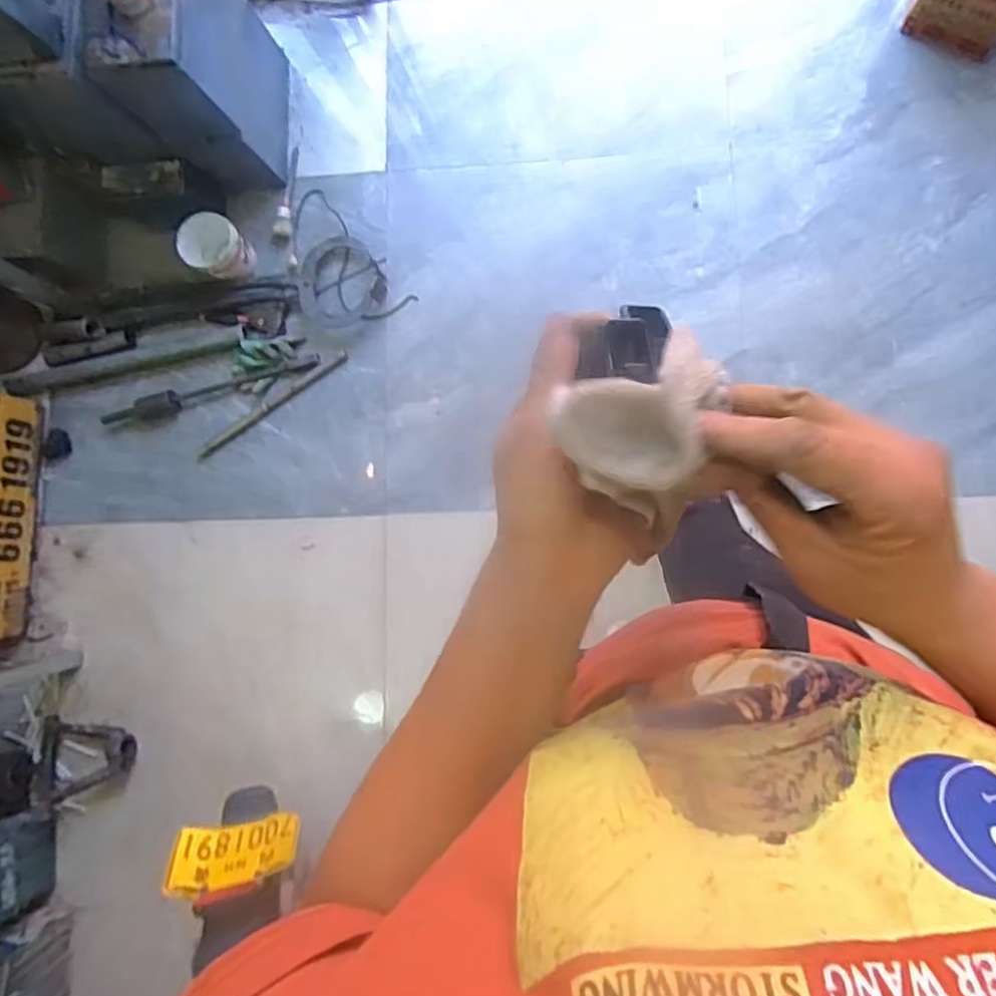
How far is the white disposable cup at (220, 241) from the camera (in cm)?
143.6
